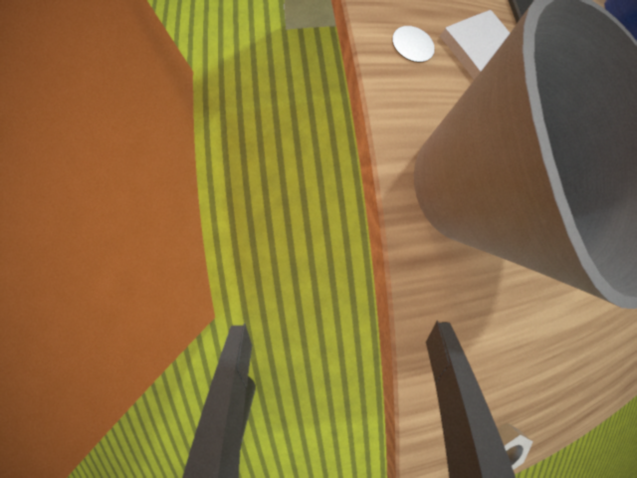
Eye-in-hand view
The depth of the spot at (276, 69) is 84 cm.
Between the cup at (512, 163) and the tile at (475, 40), the distance is 13 cm.
distance from the spot at (430, 253) to the coin at (413, 44) is roughly 11 cm
Depth-wise, of the coin at (413, 44) and the cup at (512, 163), the nearer is the cup.
